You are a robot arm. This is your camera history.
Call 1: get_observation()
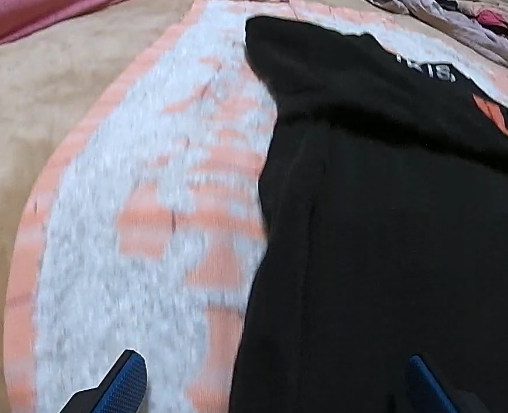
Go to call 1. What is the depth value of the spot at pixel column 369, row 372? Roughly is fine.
115 mm
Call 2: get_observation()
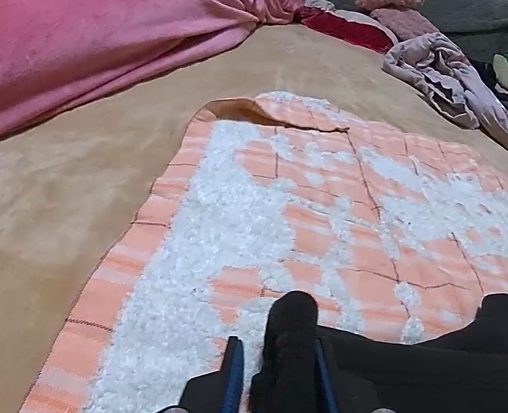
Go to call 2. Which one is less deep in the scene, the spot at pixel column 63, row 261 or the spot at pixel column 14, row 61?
The spot at pixel column 63, row 261
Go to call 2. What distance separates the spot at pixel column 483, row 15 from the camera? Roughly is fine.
1416 mm
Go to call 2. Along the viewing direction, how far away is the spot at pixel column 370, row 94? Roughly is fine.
611 mm
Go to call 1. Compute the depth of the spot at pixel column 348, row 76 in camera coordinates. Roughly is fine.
261 mm
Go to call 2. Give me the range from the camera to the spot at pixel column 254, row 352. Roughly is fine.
140 mm
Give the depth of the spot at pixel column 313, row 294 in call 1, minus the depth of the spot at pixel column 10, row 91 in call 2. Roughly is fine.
-124 mm
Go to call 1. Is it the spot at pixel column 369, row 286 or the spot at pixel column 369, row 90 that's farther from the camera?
The spot at pixel column 369, row 90
